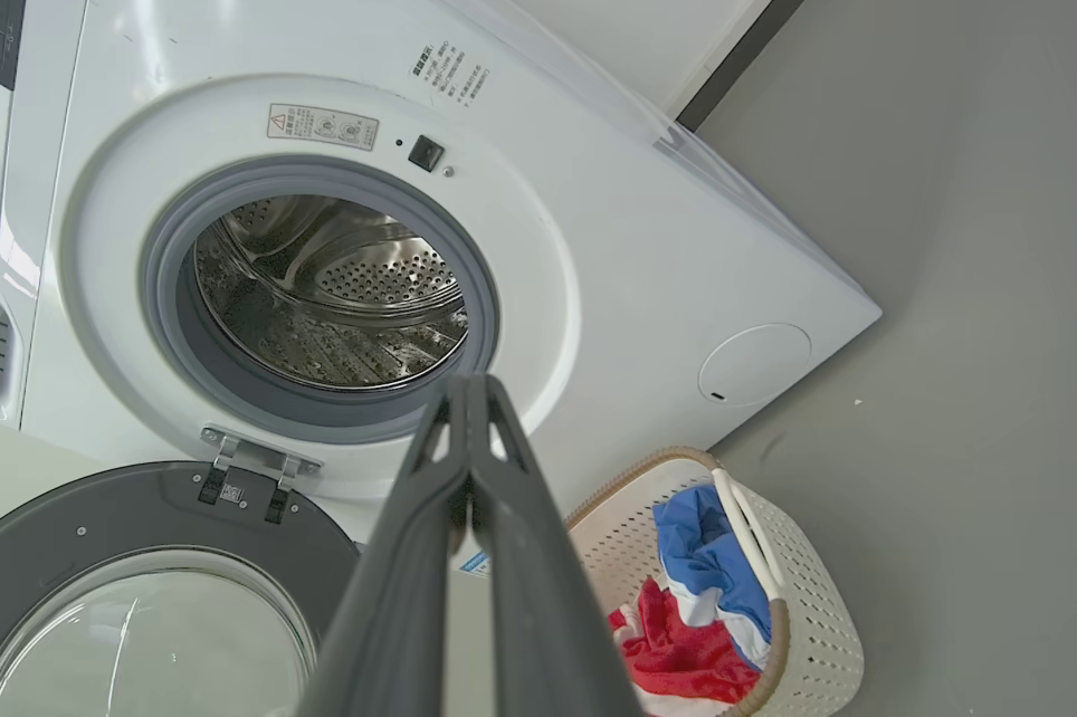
Can you estimate how wide the grey rubber seal at [298, 411] actually is? Measure in centimeters.
Answer:
approximately 32.9 cm
Let me know the depth of the metal hinge. Measure in centimeters.
Answer:
approximately 64.2 cm
Distance from camera: which is greater, the white laundry basket or the grey rubber seal at [298, 411]?
Answer:
the grey rubber seal
